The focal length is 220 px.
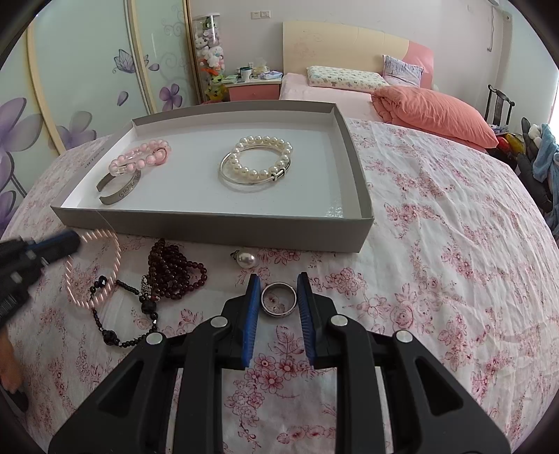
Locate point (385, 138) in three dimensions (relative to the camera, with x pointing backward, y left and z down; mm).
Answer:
(-255, -147, -122)

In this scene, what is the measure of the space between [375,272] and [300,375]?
8.1 cm

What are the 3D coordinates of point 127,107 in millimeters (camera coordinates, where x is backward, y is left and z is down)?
(-967, 974, -764)

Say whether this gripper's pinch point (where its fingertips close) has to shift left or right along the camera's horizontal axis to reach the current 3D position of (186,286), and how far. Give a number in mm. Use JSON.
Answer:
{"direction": "left", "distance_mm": 60}

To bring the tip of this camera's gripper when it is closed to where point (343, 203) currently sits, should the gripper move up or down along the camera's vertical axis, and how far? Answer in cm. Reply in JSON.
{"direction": "up", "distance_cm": 5.5}

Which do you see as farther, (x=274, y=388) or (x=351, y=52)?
(x=351, y=52)

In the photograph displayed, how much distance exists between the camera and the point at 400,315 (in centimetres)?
11.1

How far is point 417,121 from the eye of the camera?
0.771 meters

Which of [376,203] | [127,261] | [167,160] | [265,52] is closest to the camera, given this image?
[127,261]

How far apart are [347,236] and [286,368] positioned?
0.084m

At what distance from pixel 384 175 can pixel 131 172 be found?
27.8 centimetres

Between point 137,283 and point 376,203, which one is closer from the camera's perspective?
point 137,283

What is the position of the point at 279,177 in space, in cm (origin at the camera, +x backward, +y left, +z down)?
(-19.3, 0.0, -4.5)

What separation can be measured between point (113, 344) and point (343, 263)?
0.550ft

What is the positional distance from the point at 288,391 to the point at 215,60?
7.105 ft

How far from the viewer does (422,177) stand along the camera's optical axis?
198mm

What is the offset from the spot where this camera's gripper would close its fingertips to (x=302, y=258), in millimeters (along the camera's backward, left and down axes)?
(-13, -15, -16)

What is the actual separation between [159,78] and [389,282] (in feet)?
6.083

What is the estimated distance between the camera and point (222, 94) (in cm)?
169.0

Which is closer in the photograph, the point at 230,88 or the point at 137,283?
the point at 137,283

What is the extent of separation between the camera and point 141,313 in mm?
115

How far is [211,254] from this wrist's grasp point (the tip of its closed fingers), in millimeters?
54

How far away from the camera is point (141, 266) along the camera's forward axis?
0.138 m

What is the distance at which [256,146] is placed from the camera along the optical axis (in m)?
0.225

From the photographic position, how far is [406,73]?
4.360 ft

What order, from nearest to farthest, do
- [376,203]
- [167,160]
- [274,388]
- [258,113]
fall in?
[274,388], [376,203], [167,160], [258,113]

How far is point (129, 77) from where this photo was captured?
88.1 centimetres
